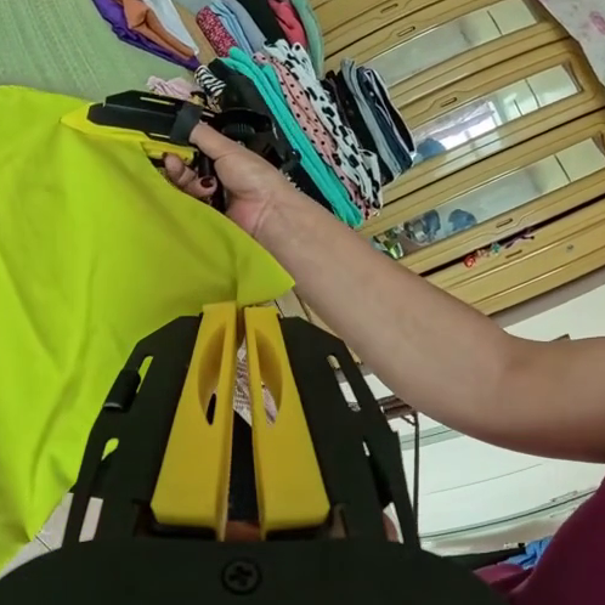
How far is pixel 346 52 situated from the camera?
1798 mm

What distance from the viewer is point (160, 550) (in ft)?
0.149

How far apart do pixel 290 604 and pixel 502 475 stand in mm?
3613

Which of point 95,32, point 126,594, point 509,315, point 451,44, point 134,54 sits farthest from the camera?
point 509,315

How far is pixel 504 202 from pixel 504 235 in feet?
0.718

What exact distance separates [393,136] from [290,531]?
1668 millimetres

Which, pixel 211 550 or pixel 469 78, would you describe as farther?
pixel 469 78

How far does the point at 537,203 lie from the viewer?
1873 millimetres

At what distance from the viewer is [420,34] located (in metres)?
1.653

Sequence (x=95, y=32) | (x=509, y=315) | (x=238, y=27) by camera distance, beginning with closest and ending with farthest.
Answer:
1. (x=95, y=32)
2. (x=238, y=27)
3. (x=509, y=315)

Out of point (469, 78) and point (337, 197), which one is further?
point (469, 78)

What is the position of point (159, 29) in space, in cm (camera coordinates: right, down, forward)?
(-37.4, -80.5, 74.7)

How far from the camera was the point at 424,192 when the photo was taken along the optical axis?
210.3cm

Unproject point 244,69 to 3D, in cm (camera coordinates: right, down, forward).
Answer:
(-11.0, -52.9, 66.6)

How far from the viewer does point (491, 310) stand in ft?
7.264

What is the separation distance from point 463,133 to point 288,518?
239.8 cm

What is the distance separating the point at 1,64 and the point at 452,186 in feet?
7.465

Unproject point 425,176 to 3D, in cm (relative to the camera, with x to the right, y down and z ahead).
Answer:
(80.8, -79.8, 206.5)

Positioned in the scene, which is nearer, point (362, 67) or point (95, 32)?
point (95, 32)

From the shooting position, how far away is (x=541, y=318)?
6.668 ft

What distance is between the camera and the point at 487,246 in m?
2.079

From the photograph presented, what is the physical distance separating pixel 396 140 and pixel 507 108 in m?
1.047

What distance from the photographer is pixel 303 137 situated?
0.682 m
